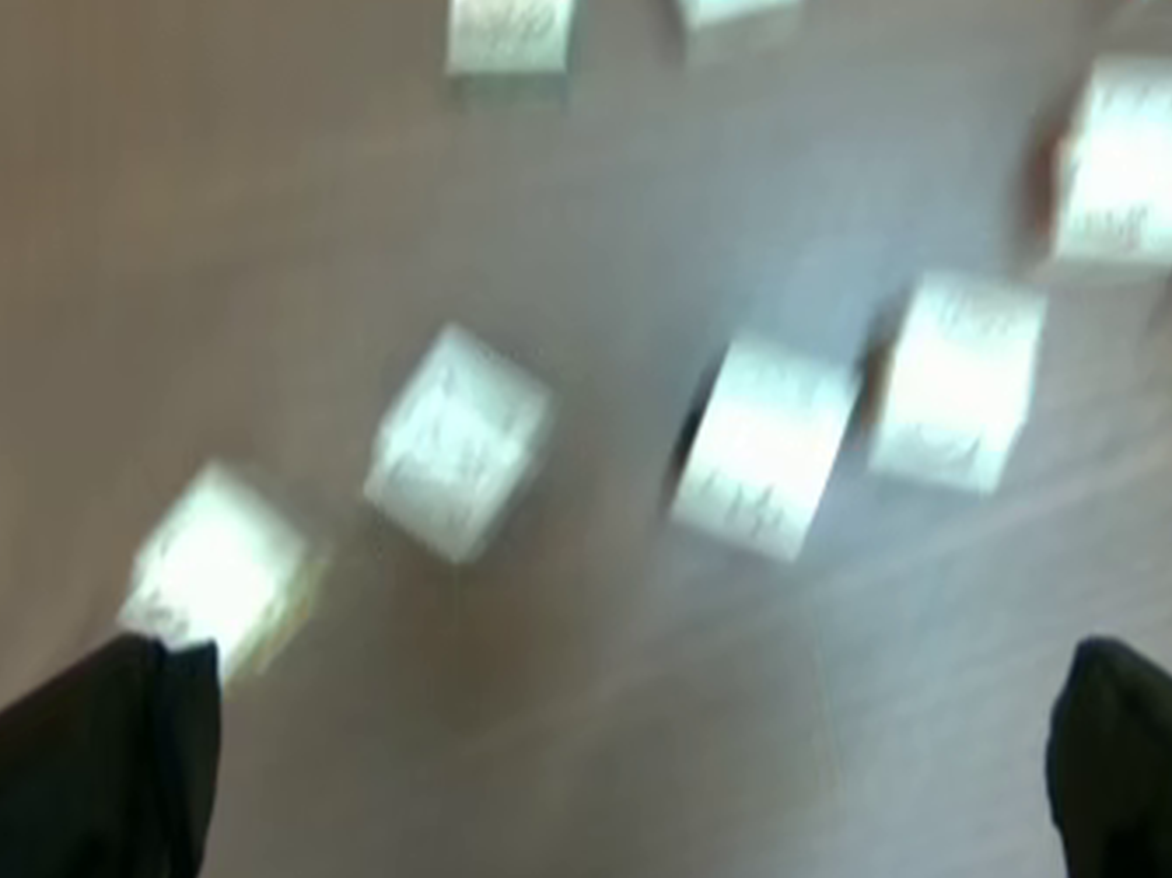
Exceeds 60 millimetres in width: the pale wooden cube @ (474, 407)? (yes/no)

No.

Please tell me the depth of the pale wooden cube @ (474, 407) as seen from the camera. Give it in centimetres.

I'd estimate 26.1 centimetres.

